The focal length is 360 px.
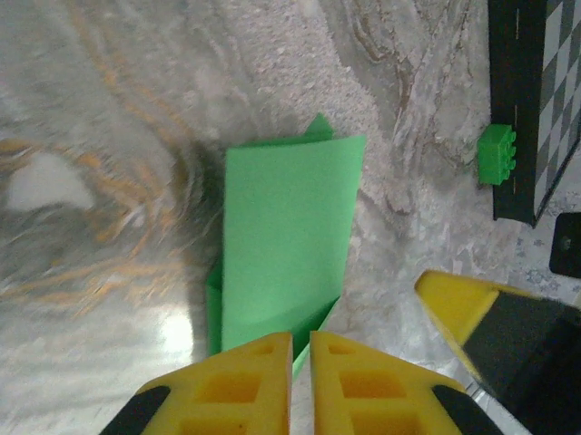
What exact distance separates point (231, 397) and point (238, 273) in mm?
78

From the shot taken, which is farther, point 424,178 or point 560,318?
point 424,178

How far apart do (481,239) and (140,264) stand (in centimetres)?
38.5

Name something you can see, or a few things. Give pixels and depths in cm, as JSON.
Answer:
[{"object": "small green block", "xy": [495, 153], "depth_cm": 32.5}]

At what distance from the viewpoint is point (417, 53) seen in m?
0.227

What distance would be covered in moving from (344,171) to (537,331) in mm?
127

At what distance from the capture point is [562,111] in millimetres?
367

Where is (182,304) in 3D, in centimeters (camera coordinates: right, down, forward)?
(-4.6, 3.6, 14.6)

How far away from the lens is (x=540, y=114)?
0.312 metres

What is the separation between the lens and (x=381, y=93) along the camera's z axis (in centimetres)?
20.9

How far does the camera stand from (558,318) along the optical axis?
0.584 ft

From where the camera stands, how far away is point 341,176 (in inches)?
7.32

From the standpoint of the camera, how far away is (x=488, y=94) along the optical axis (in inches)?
12.75

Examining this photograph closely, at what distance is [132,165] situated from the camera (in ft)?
0.394

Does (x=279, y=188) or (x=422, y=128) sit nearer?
(x=279, y=188)

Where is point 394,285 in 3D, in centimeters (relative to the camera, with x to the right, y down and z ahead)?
(7.7, 5.3, 27.7)

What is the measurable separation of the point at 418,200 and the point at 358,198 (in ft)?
0.258

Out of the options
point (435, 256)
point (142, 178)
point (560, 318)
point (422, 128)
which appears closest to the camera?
point (142, 178)
